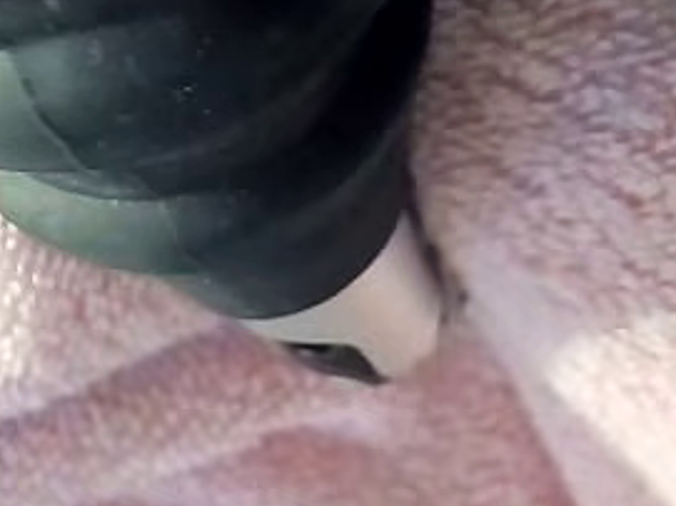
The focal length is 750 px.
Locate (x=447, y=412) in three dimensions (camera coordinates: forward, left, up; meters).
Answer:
(0.104, -0.015, -0.022)

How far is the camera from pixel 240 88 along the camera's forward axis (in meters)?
0.057

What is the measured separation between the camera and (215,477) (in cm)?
11.1

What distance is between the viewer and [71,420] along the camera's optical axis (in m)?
0.103

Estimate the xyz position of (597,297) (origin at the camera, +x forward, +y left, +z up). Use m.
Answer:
(0.079, -0.028, -0.005)

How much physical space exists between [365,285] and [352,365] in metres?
0.018

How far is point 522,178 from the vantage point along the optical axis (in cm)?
7.5

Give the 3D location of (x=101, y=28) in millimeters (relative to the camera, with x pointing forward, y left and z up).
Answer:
(53, 16, 15)

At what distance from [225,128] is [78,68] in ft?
0.035

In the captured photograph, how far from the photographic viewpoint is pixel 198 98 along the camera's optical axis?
57mm

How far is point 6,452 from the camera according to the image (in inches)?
4.09

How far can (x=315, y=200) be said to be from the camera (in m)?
0.064

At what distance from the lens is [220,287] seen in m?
0.070

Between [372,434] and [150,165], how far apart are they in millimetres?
60

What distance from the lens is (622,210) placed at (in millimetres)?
73
